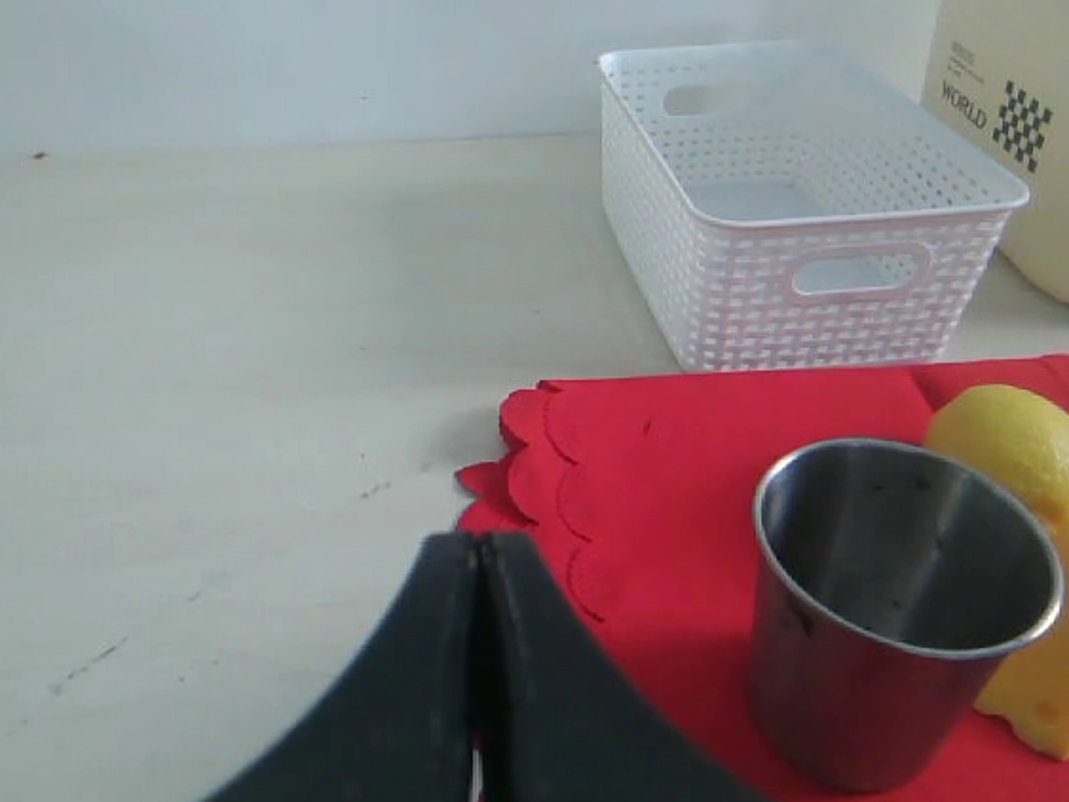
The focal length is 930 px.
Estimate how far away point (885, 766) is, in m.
0.267
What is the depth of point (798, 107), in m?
0.575
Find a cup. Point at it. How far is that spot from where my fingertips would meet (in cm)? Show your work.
Where the fingertips would meet: at (488, 600), depth ≈ 12.0 cm
Cup: at (910, 572), depth ≈ 29.1 cm
Ahead = object depth − fingertip depth = 29.1 − 12.0 = 17.1 cm
Right of the fingertips ≈ 13.3 cm
Down from the fingertips ≈ 3.7 cm
Distance = √(ahead² + right² + down²) = √(17.1² + 13.3² + 3.7²) = 22.0 cm
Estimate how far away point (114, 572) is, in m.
0.354
